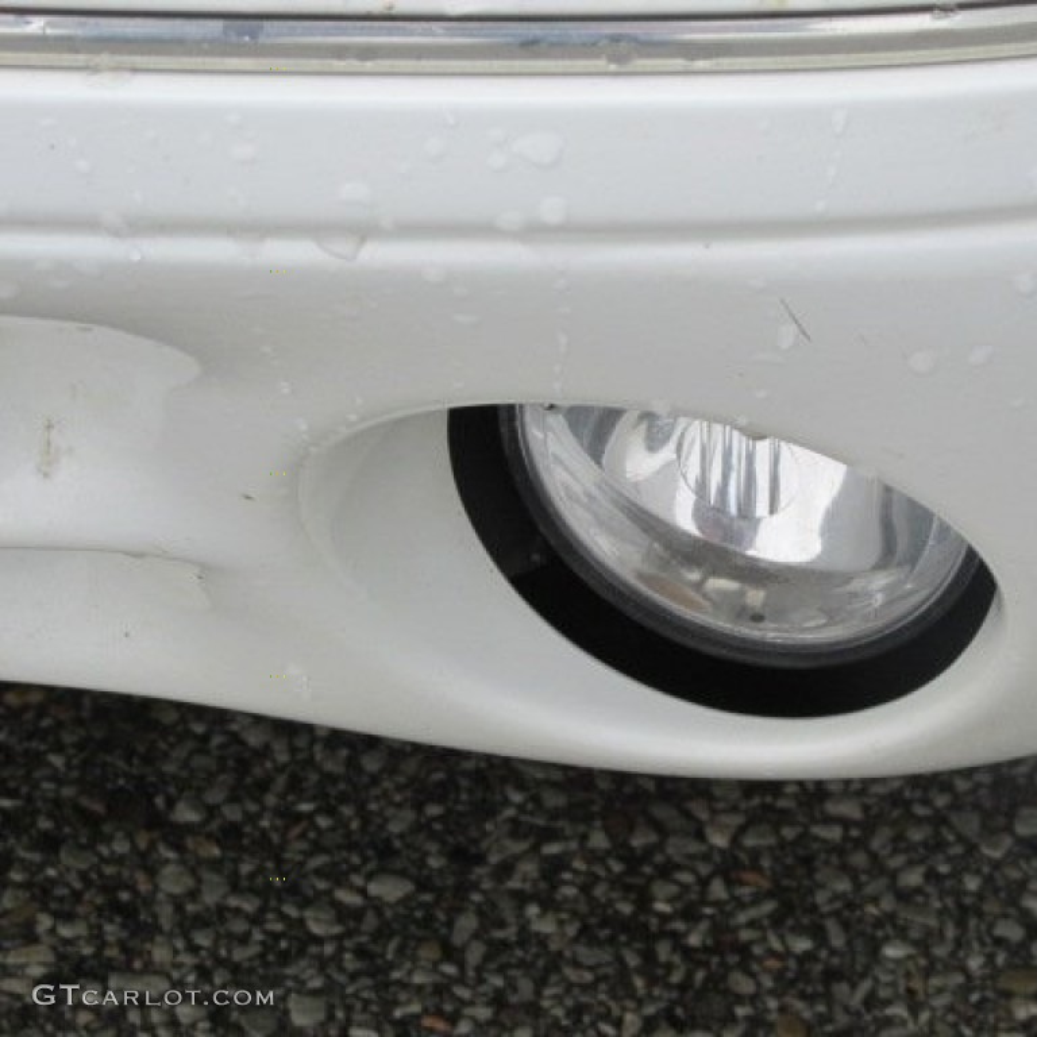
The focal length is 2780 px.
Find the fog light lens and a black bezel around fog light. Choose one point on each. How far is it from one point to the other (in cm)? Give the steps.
Fog light lens: at (737, 534), depth ≈ 58.2 cm
Black bezel around fog light: at (666, 639), depth ≈ 58.4 cm
Gap across the image ≈ 2.7 cm
Depth gap = 58.4 - 58.2 = 0.2 cm
Total distance = √(gap across the image² + depth gap²) = √(2.7² + 0.2²) = 2.7 cm
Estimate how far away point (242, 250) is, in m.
0.465
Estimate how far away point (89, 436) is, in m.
0.518
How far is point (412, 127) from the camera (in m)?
0.453
